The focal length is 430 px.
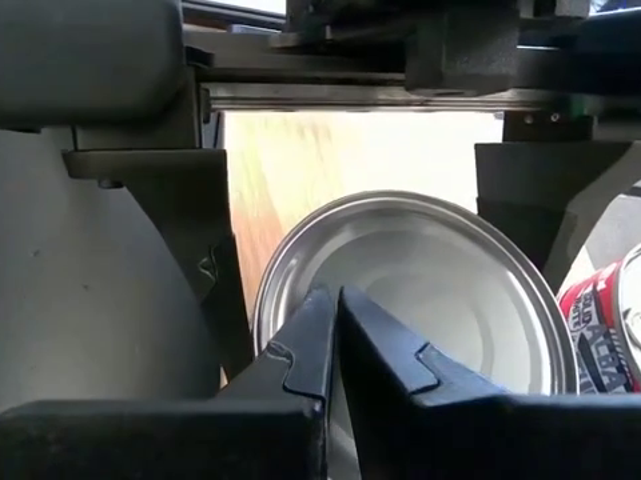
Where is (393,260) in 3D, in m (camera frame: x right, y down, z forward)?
(0.020, 0.006, 0.119)

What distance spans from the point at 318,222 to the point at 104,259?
0.737 ft

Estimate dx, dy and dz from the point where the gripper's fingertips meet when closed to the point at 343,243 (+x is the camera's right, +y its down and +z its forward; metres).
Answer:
(0.000, -0.018, 0.008)

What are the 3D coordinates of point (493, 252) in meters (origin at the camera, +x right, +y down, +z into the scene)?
(0.048, 0.004, 0.123)

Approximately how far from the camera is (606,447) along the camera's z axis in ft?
0.118

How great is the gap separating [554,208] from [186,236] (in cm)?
10.2

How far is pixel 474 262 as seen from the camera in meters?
0.122

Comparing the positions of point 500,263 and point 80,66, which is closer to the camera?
point 80,66

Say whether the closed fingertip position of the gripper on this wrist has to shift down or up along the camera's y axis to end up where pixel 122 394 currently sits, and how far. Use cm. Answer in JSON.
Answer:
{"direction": "down", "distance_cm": 7.4}

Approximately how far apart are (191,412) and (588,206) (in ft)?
0.424

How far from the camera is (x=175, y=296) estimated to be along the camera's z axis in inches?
11.36

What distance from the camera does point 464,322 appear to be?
11.5 centimetres

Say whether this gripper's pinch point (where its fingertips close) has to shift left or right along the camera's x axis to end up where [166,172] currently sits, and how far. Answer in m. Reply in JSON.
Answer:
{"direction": "left", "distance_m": 0.038}

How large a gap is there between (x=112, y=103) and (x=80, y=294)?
24.1cm

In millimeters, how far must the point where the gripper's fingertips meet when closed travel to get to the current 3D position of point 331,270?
13

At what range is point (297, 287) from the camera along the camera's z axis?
0.113 metres

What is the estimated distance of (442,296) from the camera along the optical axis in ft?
0.384

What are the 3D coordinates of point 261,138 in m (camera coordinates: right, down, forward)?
(-0.026, -0.045, 0.189)

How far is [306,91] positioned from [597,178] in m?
0.083

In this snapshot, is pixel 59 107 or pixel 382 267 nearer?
pixel 59 107

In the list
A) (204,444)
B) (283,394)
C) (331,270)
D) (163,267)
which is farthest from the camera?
(163,267)

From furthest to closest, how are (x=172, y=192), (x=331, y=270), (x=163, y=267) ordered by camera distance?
(x=163, y=267) > (x=331, y=270) > (x=172, y=192)

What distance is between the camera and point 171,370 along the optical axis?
0.267 meters

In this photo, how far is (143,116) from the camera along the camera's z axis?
2.99 inches

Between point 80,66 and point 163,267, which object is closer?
point 80,66

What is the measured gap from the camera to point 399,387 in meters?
0.063

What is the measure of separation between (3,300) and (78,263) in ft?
0.155
